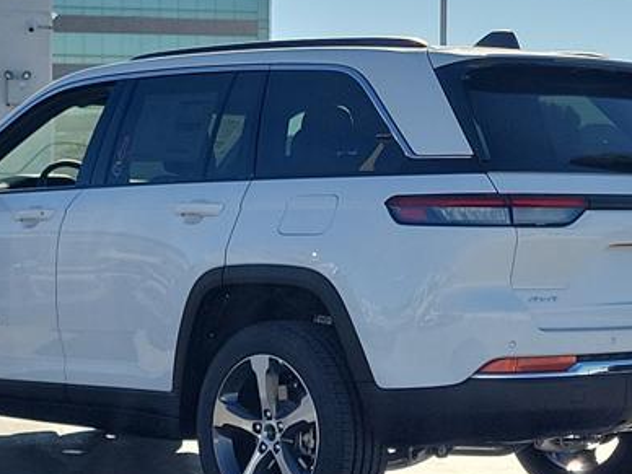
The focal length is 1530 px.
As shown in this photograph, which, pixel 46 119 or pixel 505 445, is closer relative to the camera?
pixel 505 445

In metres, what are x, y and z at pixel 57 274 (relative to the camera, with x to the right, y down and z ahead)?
(-1.12, 0.16, 6.64)

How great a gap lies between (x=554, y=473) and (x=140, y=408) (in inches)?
79.1

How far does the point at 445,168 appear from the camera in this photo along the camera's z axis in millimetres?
5470

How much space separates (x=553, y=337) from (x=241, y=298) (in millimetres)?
1383

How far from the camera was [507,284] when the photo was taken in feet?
17.4

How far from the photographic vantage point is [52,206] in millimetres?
6741

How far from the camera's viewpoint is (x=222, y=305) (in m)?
6.18

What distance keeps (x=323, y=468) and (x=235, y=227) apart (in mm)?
1007

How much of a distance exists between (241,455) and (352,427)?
2.28 feet

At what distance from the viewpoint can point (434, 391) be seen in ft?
17.6

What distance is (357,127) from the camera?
5.84 m

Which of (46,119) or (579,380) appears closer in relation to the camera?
(579,380)

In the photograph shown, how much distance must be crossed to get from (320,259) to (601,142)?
3.78ft

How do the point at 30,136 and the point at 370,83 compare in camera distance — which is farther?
the point at 30,136

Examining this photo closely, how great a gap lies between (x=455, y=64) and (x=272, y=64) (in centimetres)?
89

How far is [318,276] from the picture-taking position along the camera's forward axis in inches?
222

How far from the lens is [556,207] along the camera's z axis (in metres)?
5.38

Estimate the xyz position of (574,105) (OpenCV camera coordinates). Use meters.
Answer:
(0.99, -0.51, 5.92)

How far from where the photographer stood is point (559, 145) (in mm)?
5653

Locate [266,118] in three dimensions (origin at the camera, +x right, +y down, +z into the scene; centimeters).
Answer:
(-20, -48, 620)
